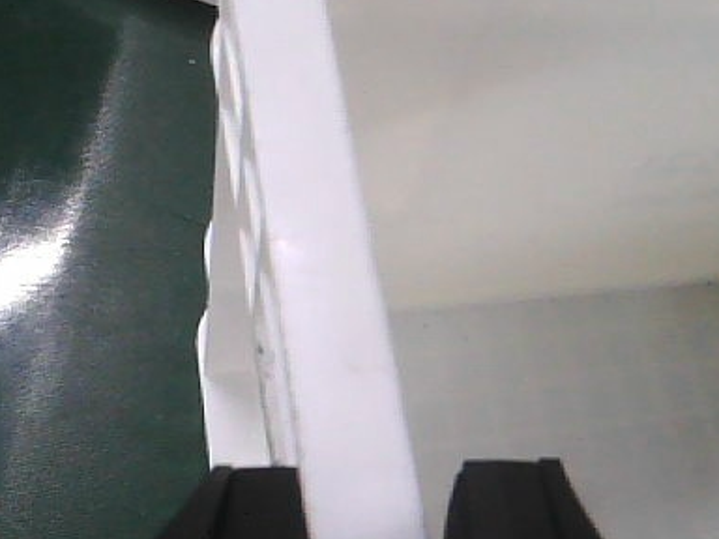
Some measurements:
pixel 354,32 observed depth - 19.4 cm
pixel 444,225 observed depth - 28.9 cm
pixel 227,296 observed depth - 27.7 cm
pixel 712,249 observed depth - 35.9 cm
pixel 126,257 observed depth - 40.2 cm
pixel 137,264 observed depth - 40.1 cm
